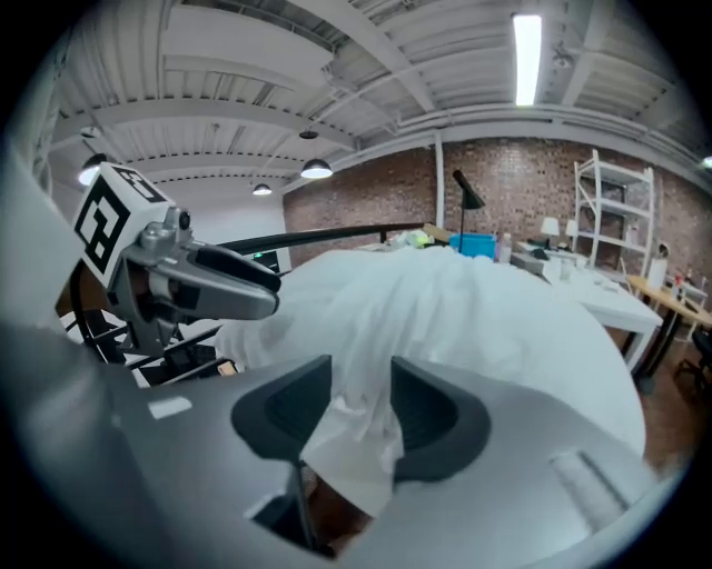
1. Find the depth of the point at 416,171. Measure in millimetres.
Estimated at 2650 mm.
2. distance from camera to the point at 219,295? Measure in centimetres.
10.0 cm, roughly.
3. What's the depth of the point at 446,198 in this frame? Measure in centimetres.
Roughly 246.5 cm.
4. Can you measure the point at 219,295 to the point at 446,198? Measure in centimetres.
Looks like 313.3 cm.
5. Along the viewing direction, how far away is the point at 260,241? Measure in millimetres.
Its depth is about 784 mm.
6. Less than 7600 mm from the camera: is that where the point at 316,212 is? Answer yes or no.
Yes
